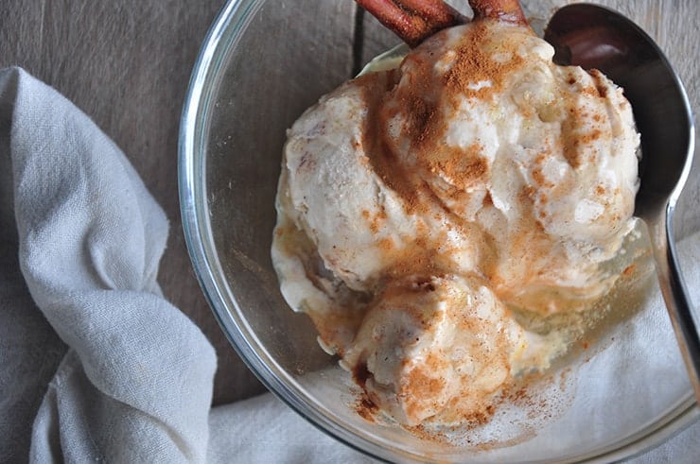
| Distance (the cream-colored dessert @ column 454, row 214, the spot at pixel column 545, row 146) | 3.4 centimeters |
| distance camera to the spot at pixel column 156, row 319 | 36.5 centimeters |
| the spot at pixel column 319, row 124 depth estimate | 33.7 centimeters |
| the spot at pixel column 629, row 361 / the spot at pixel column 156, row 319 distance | 15.3 centimeters |
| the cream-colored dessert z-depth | 33.3 centimeters |
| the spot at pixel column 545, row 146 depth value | 32.2 centimeters |
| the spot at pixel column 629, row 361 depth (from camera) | 35.8 centimeters |
